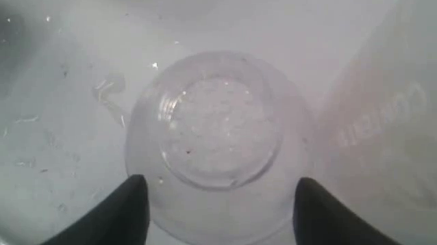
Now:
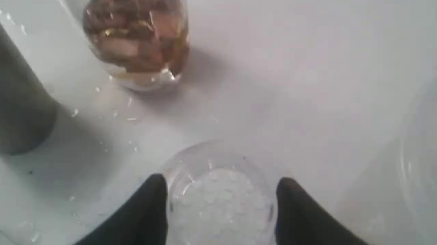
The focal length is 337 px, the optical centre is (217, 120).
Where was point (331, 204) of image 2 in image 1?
[328, 87]
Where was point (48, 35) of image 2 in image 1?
out of view
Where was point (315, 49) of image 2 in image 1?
out of view
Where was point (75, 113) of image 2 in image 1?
out of view
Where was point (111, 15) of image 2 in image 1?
out of view
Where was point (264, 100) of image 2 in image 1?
out of view
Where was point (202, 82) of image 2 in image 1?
out of view
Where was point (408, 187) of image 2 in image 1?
[433, 60]
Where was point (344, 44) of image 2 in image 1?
out of view
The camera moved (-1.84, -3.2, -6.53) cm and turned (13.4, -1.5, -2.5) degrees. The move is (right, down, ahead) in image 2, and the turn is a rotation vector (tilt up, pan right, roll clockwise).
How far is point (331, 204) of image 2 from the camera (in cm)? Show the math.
Same point in image 1: (328, 87)
Lens distortion: small
Corrected for the turn = (328, 87) rotated by (-13.4, 1.5, 2.5) degrees = (338, 171)
Shift in y = 171 - 204 = -33 px
Pixels from centre = 171 - 120 = 51 px
Depth = (focal length * move down - pixels from centre * move ahead) / shift = (337 * (-3.2) - 51 * (-6.53)) / (-33) = (-1078.4 - (-333.03)) / (-33) = -745.37 / (-33) = 22.6 cm
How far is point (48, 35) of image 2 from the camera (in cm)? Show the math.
Same point in image 1: out of view, so can't triangulate
Depth by eye ~ 32.2 cm
